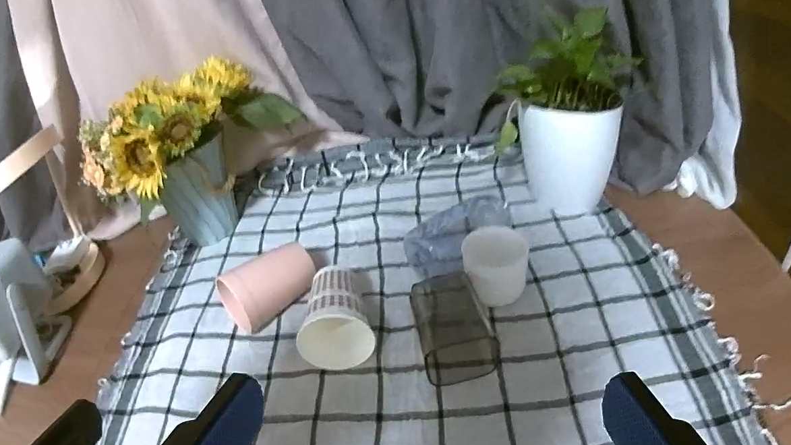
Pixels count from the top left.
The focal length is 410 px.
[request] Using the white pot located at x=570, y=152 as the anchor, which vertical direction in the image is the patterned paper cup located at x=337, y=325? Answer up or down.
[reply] Down.
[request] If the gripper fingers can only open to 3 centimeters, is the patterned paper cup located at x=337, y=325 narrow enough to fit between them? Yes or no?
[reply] No.
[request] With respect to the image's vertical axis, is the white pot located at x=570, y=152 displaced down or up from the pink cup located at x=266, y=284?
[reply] Up.
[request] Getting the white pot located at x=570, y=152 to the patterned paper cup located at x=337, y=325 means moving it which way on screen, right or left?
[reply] Left.
